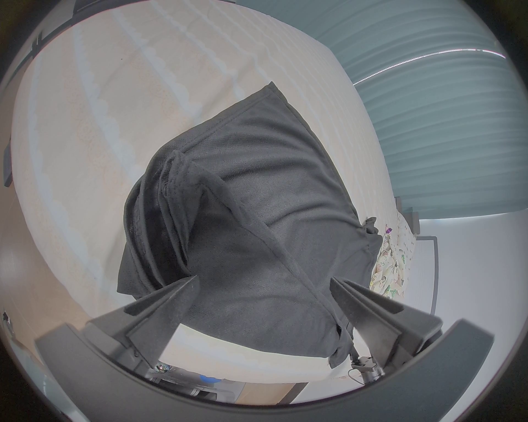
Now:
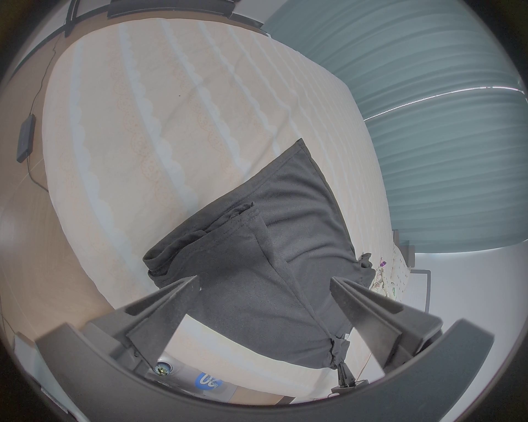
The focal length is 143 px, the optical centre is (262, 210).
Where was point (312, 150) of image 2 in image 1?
[288, 96]
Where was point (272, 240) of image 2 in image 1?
[243, 197]
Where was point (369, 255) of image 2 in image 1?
[373, 219]
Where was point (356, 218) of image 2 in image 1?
[355, 177]
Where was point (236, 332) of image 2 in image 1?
[207, 323]
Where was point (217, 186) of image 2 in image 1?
[157, 134]
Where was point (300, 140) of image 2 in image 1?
[271, 84]
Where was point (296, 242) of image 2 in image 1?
[279, 199]
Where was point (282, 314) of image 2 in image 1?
[270, 295]
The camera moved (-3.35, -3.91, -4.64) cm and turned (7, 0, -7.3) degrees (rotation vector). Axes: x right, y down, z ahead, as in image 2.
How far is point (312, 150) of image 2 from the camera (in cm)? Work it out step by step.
In image 1: (288, 96)
Lens distortion: too large to triangulate
Depth by eye: about 28.2 cm
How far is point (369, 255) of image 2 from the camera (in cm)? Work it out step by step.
In image 1: (373, 219)
Lens distortion: too large to triangulate
Depth by eye: about 41.8 cm
